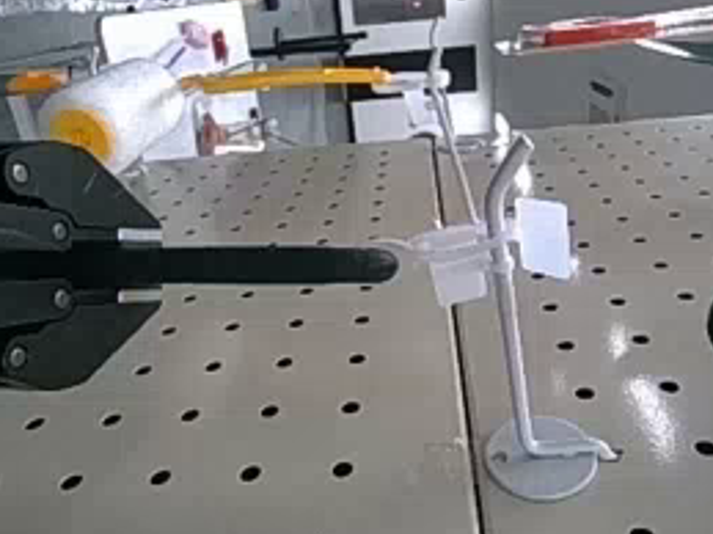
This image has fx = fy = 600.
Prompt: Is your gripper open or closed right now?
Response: Closed

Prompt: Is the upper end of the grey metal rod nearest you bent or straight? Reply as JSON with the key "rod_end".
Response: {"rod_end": "bent"}

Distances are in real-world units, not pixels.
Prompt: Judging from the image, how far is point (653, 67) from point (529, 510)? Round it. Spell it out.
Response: two hundred ninety-six centimetres

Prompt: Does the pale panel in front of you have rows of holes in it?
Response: Yes, it does

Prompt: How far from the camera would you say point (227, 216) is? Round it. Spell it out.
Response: forty-one centimetres

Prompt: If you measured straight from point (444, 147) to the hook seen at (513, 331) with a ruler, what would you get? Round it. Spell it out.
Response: thirty-five centimetres

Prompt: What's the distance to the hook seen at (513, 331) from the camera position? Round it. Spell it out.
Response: sixteen centimetres

